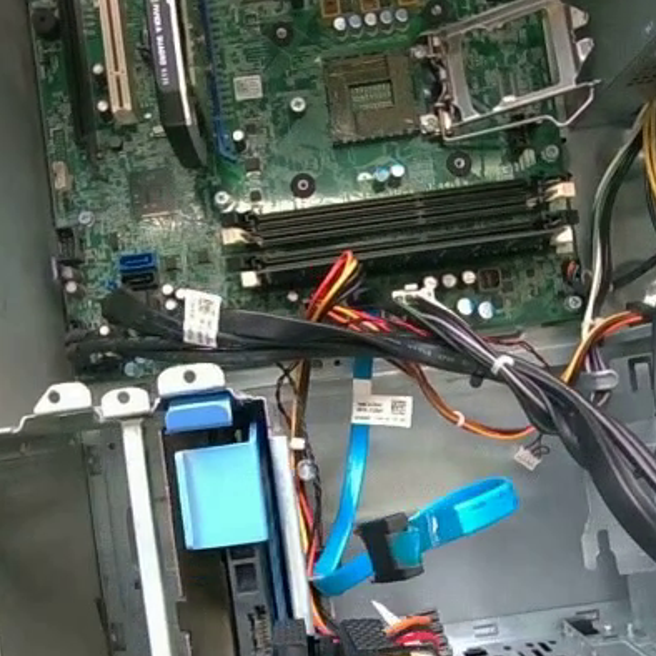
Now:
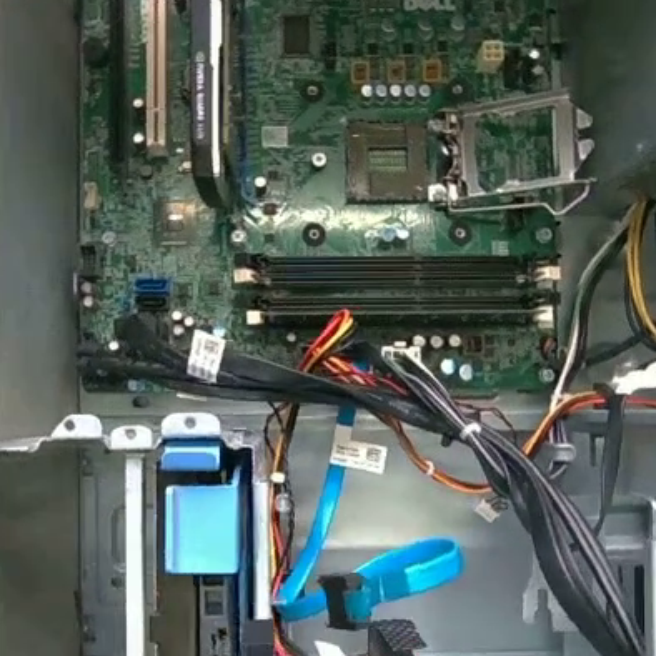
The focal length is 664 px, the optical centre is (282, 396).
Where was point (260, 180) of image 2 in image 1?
[238, 134]
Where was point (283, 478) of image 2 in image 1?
[304, 444]
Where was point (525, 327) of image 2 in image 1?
[542, 254]
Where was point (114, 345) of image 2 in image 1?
[104, 330]
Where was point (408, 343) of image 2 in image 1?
[419, 285]
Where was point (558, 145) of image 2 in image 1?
[554, 53]
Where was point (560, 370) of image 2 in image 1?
[587, 295]
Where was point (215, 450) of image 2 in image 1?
[224, 403]
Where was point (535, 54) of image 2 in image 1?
out of view
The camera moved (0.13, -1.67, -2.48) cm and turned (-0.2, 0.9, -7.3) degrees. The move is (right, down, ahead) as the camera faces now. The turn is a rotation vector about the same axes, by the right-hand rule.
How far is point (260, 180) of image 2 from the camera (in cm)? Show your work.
In image 1: (238, 134)
Lens distortion: small
Corrected for the turn = (238, 134) rotated by (0.2, -0.9, 7.3) degrees = (261, 127)
Parallax in y = 127 - 180 = -53 px
Pixels from centre = 127 - 396 = -269 px
Depth = (focal length * move down - pixels from centre * move ahead) / parallax = (664 * (-1.67) - (-269) * (-2.48)) / (-53) = (-1108.88 - 667.12) / (-53) = -1776 / (-53) = 33.5 cm
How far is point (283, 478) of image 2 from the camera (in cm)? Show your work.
In image 1: (304, 444)
Lens distortion: small
Corrected for the turn = (304, 444) rotated by (0.2, -0.9, 7.3) degrees = (287, 443)
Parallax in y = 443 - 478 = -35 px
Pixels from centre = 443 - 396 = 47 px
Depth = (focal length * move down - pixels from centre * move ahead) / parallax = (664 * (-1.67) - 47 * (-2.48)) / (-35) = (-1108.88 - (-116.56)) / (-35) = -992.32 / (-35) = 28.4 cm
